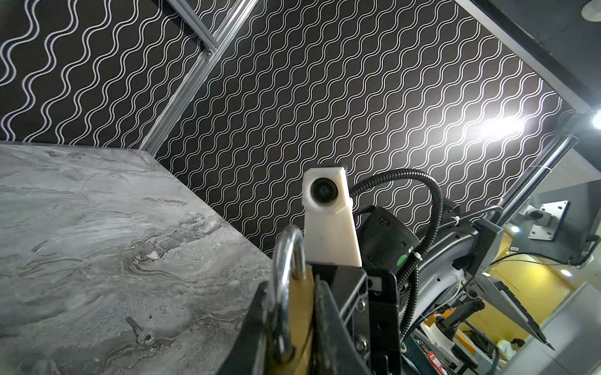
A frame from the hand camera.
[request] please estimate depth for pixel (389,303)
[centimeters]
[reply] The depth is 15.5cm.
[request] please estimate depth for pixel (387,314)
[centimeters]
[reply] The depth is 15.3cm.
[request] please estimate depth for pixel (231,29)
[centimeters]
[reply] The depth is 69.3cm.
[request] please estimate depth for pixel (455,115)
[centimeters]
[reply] The depth is 65.1cm.
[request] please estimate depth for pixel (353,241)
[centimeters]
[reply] The depth is 16.0cm.
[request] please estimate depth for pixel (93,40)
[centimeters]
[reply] The depth is 42.6cm.
